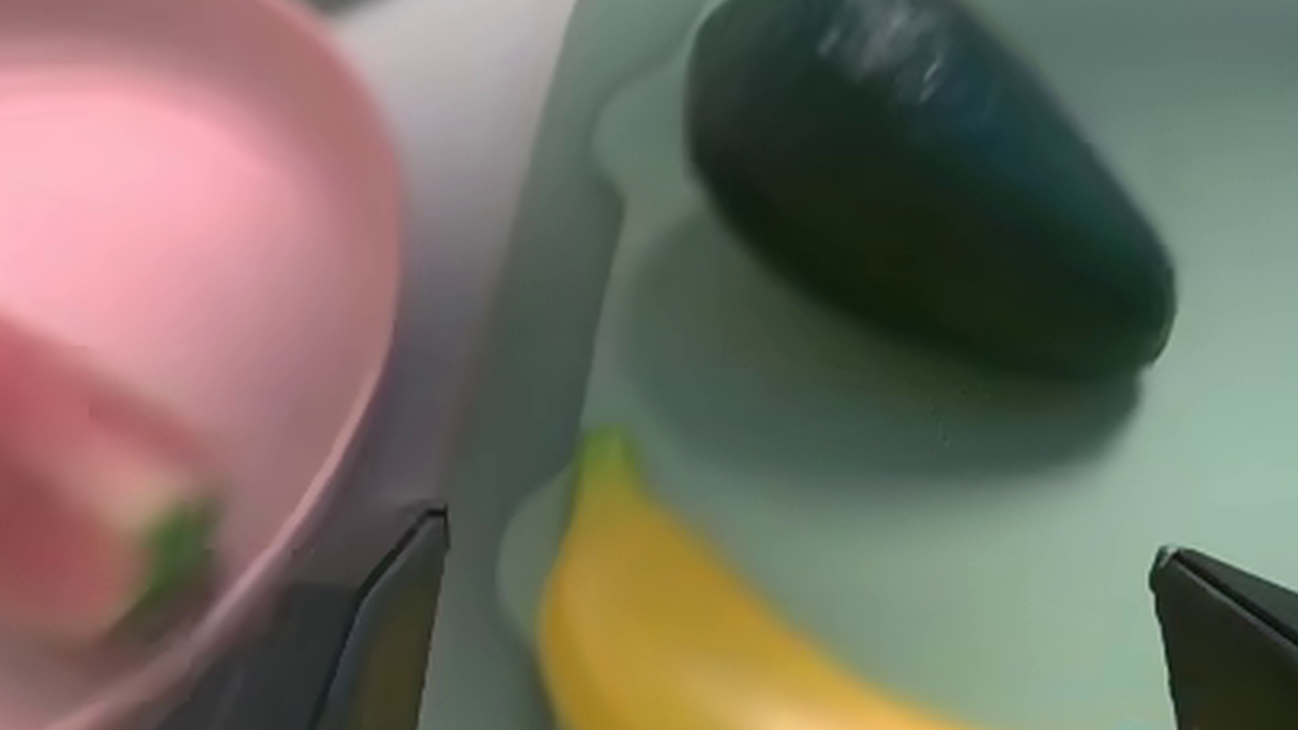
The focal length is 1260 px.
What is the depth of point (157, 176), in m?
0.271
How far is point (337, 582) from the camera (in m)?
0.104
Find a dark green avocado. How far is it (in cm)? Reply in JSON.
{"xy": [871, 134], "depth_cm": 20.2}
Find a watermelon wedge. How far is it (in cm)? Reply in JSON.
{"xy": [11, 468], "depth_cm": 19.8}
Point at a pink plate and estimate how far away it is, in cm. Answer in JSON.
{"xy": [103, 131], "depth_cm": 27.6}
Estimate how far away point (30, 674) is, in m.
0.220
